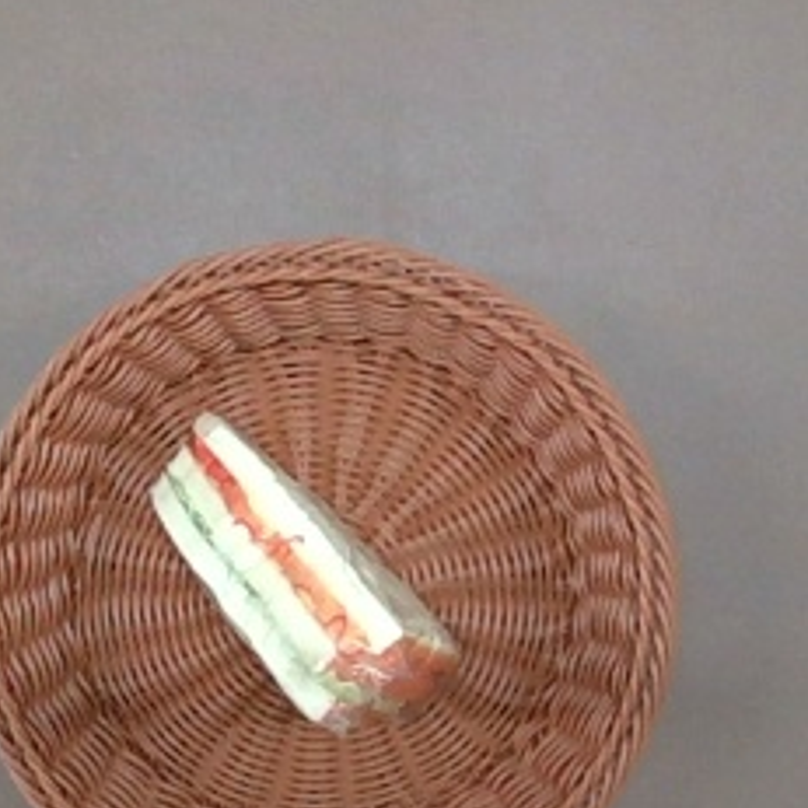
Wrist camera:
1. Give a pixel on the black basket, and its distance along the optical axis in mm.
This photo doesn't show any black basket.
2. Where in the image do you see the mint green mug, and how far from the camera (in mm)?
I don't see any mint green mug in this image.
